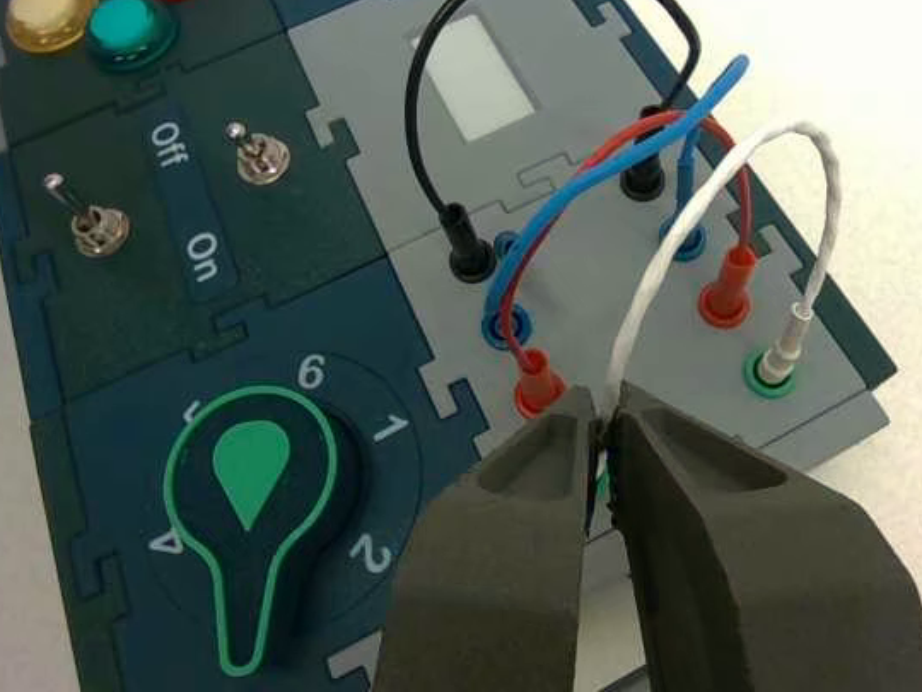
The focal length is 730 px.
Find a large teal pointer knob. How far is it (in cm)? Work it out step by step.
Pixel: (258, 486)
Opposite edges: (164, 480), (313, 561)
Size in the image = sqrt((313 - 164)**2 + (561 - 480)**2) = 170 px
Actual size ~ 4.0 cm
Distance from the camera = focal length * actual size / size in the image = 730 * 4.0 / 170 = 17.2 cm
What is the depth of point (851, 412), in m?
0.19
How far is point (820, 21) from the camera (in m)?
0.35
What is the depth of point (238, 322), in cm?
20.9
